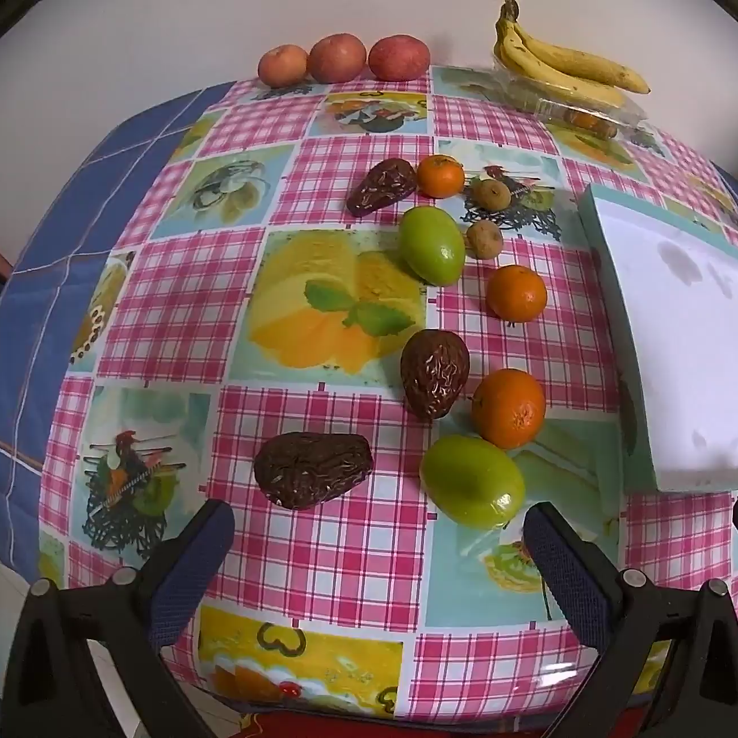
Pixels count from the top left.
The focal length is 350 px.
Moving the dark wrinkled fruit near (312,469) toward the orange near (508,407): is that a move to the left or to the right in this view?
Right.
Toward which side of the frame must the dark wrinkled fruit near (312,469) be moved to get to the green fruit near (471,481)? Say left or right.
Right.
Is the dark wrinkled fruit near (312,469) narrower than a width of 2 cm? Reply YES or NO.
NO.
